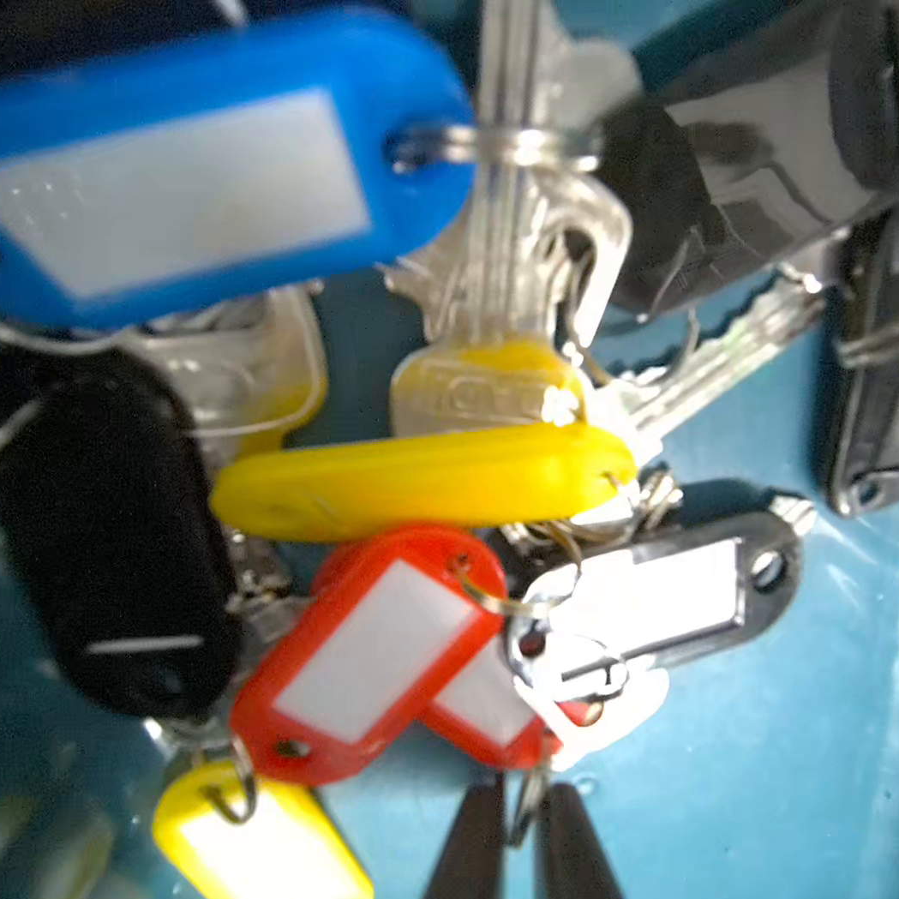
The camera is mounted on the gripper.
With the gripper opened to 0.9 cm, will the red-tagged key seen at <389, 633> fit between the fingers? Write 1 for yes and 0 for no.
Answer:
0
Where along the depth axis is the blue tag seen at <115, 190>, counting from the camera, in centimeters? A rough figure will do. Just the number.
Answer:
5
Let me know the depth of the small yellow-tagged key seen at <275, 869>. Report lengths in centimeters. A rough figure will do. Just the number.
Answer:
9
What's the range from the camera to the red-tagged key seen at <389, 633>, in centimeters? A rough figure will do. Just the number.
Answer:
8
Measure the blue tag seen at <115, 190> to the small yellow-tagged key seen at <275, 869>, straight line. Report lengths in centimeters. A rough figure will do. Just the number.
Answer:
9
